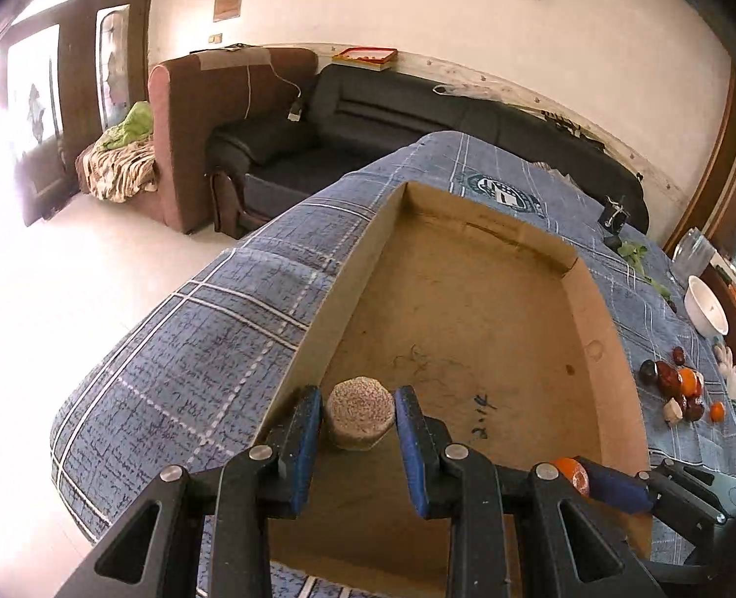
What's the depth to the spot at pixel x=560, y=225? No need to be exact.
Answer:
38 centimetres.
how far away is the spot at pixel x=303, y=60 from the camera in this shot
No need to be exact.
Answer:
124 centimetres.
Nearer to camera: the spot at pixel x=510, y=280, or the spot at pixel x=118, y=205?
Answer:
The spot at pixel x=510, y=280.
